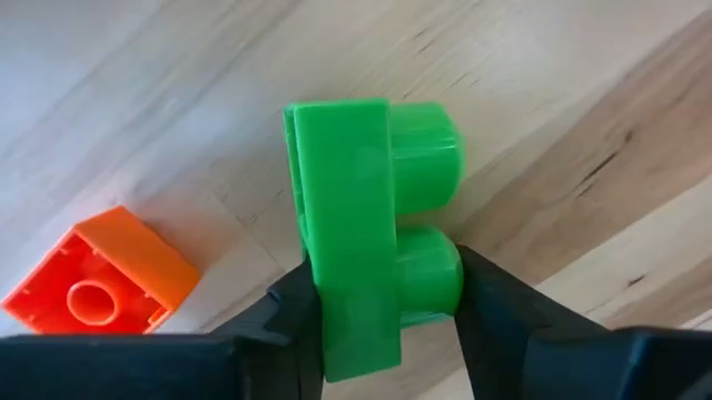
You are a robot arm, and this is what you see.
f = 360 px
Which direction, left or right, should a viewer glance to move from the green block located at (362,235) over to the red block located at (95,279) in this picture?
A: right B: left
B
If the aim is to nudge the red block located at (95,279) so it ends up further from the green block located at (362,235), should the gripper contact the red block located at (95,279) on its right or left side from the camera's perspective?
A: left B: right
B
